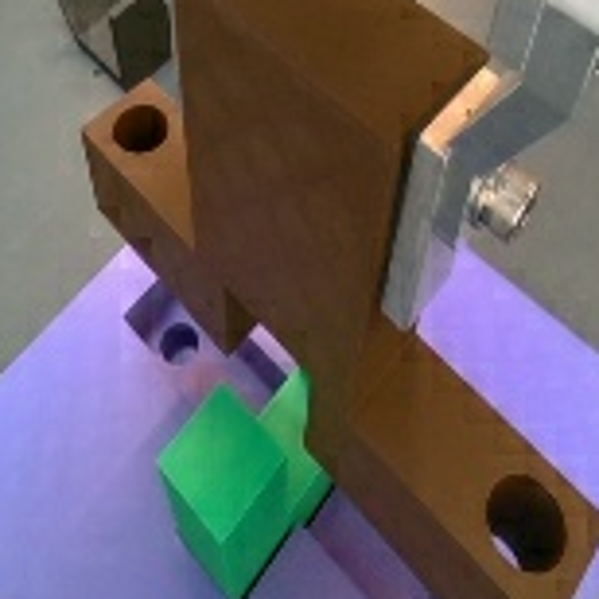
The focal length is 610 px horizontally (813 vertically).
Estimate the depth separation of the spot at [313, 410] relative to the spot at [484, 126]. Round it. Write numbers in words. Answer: Eight centimetres
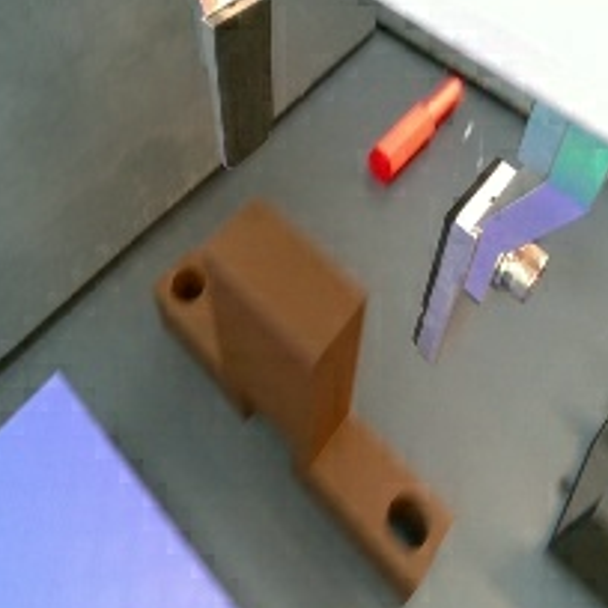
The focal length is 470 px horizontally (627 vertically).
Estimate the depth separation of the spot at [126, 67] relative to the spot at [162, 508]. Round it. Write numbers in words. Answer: Seven centimetres
